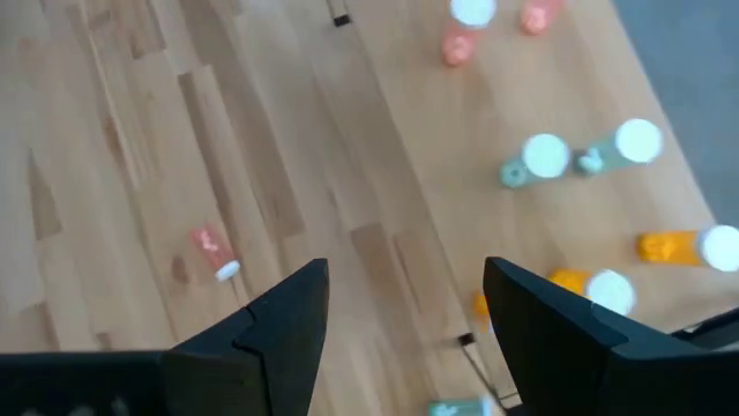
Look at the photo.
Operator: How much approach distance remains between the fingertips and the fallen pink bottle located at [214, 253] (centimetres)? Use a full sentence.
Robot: For the fingertips to be even with the fallen pink bottle located at [214, 253], the arm must advance 28.5 cm.
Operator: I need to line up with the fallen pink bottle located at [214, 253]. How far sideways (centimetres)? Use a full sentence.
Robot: To line the gripper up with the fallen pink bottle located at [214, 253], it needs to move 19.8 cm left.
